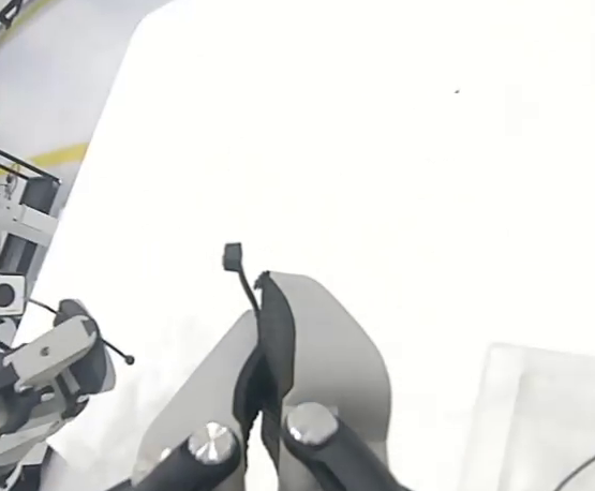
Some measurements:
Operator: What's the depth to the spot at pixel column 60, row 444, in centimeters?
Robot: 47.0 cm
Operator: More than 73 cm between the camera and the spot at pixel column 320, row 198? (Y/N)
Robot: N
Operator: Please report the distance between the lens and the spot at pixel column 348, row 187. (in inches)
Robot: 14.1 in
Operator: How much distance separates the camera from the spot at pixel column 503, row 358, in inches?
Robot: 9.7 in
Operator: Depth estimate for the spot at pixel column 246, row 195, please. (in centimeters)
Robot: 42.8 cm
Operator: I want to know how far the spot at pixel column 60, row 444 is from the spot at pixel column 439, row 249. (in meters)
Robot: 0.428 m
